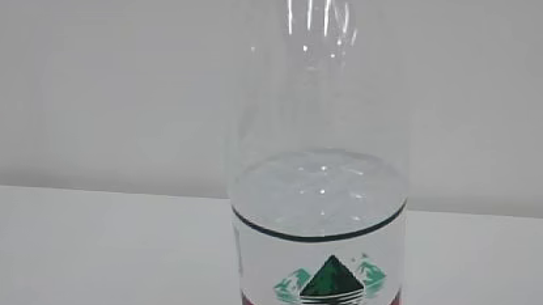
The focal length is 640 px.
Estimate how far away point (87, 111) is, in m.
0.479
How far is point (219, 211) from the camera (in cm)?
46.8
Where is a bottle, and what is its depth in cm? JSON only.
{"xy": [319, 151], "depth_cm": 20.0}
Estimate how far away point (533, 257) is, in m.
0.406
